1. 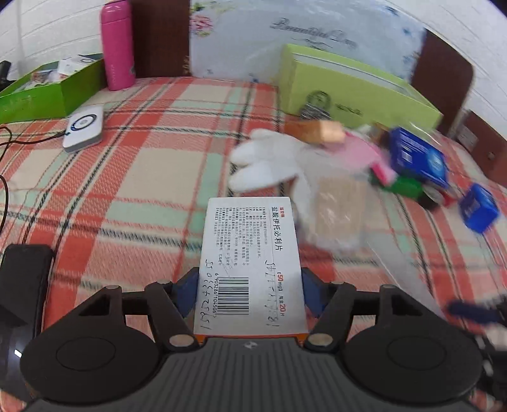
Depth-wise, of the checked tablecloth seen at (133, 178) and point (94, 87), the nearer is the checked tablecloth seen at (133, 178).
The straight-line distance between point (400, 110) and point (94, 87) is 56.2 centimetres.
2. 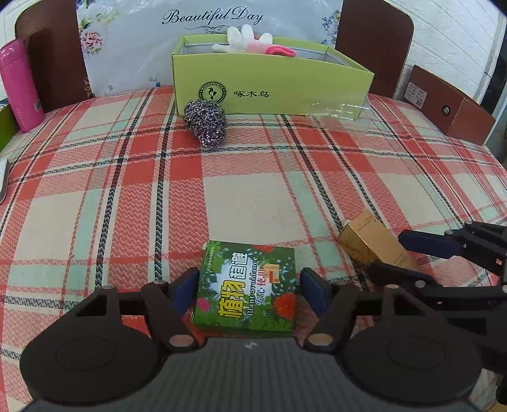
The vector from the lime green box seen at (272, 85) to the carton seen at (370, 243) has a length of 22.5 centimetres.
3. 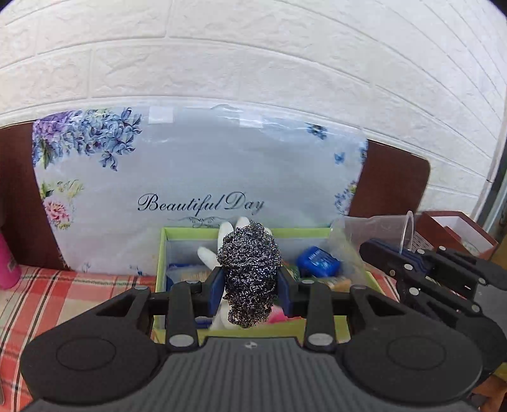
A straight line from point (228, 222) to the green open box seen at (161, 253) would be 10.4 centimetres long.
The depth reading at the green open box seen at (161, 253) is 27.2 centimetres.
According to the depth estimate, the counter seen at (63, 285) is 28.1 centimetres from the camera.
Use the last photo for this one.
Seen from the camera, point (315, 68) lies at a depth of 26.6 centimetres.
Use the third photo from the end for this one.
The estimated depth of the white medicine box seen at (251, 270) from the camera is 13.6 centimetres.
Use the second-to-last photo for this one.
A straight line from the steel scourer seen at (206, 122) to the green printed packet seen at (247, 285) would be 17.1 centimetres long.
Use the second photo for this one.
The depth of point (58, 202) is 18.3 centimetres.
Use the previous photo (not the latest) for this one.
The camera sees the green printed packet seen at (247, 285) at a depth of 13.7 centimetres.
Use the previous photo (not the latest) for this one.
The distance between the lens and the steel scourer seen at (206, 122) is 22.8 centimetres.
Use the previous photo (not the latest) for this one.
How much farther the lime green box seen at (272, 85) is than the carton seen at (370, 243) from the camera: 10.8 centimetres.
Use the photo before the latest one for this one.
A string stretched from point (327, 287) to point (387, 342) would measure 6.2 centimetres.
